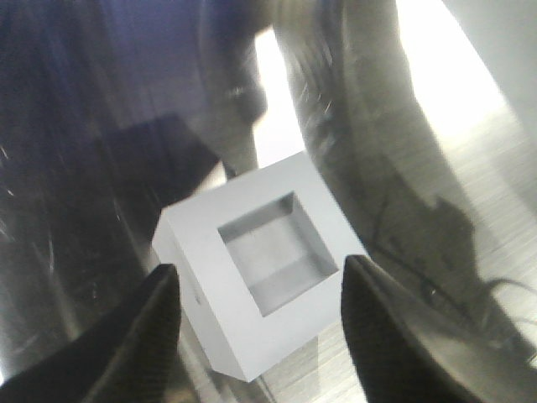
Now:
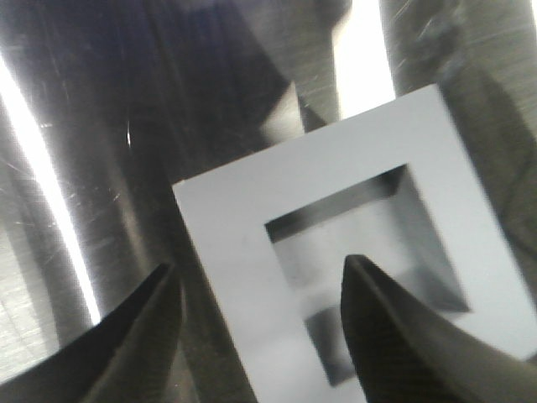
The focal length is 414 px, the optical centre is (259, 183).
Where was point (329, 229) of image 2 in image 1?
[255, 235]
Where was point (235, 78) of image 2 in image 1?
[186, 159]
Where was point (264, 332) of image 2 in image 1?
[222, 290]
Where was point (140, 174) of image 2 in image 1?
[123, 226]
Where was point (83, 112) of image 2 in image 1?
[81, 186]
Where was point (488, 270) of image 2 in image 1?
[346, 248]
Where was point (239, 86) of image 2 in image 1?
[189, 164]
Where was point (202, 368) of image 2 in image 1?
[177, 364]
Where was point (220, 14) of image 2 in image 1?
[173, 119]
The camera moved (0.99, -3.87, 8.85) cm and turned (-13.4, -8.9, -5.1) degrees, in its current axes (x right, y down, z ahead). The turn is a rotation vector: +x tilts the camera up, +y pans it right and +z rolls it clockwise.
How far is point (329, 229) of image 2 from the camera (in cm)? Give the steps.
Match in image 1: (255, 235)
Lens distortion: small
With the camera's turn undone = (255, 235) rotated by (13.4, 8.9, 5.1) degrees = (320, 140)
Parallax in y = 140 - 229 = -89 px
Pixels from centre = 140 - 183 = -43 px
Depth = (focal length * move down - pixels from centre * move ahead) / parallax = (414 * (-3.87) - (-43) * 8.85) / (-89) = (-1602.18 - (-380.55)) / (-89) = -1221.63 / (-89) = 13.7 cm
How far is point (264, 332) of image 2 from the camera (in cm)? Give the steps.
Match in image 1: (222, 290)
Lens distortion: small
With the camera's turn undone = (222, 290) rotated by (13.4, 8.9, 5.1) degrees = (282, 190)
Parallax in y = 190 - 332 = -142 px
Pixels from centre = 190 - 183 = 7 px
Depth = (focal length * move down - pixels from centre * move ahead) / parallax = (414 * (-3.87) - 7 * 8.85) / (-142) = (-1602.18 - 61.95) / (-142) = -1664.13 / (-142) = 11.7 cm
